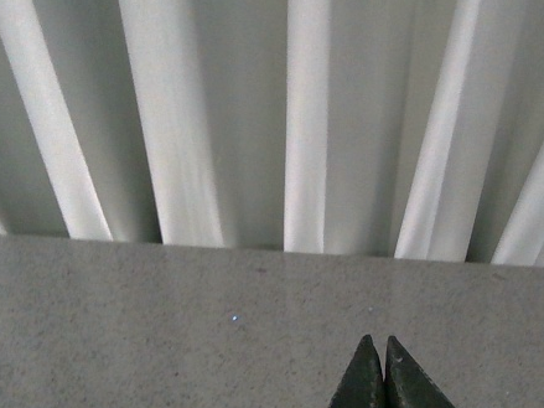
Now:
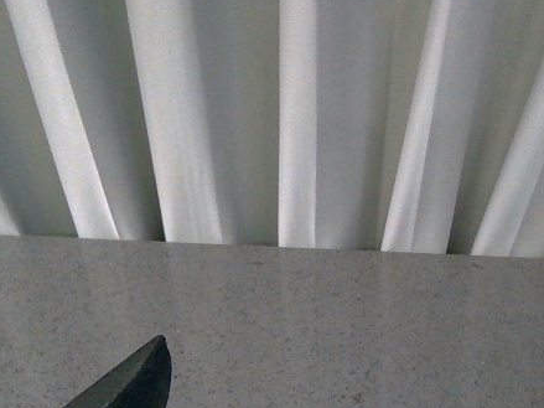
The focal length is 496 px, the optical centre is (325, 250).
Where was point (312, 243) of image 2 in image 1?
[321, 248]
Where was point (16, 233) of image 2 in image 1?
[3, 232]
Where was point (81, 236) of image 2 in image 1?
[72, 236]
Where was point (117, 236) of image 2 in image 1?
[110, 237]
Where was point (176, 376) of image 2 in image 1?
[169, 403]
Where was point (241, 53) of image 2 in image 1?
[244, 41]
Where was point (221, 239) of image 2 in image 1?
[222, 242]
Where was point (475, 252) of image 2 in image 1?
[497, 260]
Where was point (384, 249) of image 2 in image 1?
[398, 256]
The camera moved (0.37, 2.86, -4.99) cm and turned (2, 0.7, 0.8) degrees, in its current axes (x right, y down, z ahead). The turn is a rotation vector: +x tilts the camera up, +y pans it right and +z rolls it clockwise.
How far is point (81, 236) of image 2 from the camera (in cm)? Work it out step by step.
Same point in image 1: (72, 236)
Lens distortion: small
With the camera's turn undone = (72, 236) rotated by (-2, -0.7, -0.8) degrees = (64, 257)
Shift in y = 257 - 236 = 21 px
Pixels from centre = 257 - 250 = 7 px
Depth = (focal length * move down - pixels from centre * move ahead) / shift = (496 * 2.86 - 7 * (-4.99)) / 21 = (1418.56 - (-34.93)) / 21 = 1453.49 / 21 = 69.2 cm
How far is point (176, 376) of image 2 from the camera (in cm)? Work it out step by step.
Same point in image 1: (169, 403)
Lens distortion: small
With the camera's turn undone = (169, 403) rotated by (-2, -0.7, -0.8) degrees = (163, 425)
Shift in y = 425 - 376 = 49 px
Pixels from centre = 425 - 250 = 175 px
Depth = (focal length * move down - pixels from centre * move ahead) / shift = (496 * 2.86 - 175 * (-4.99)) / 49 = (1418.56 - (-873.25)) / 49 = 2291.81 / 49 = 46.8 cm
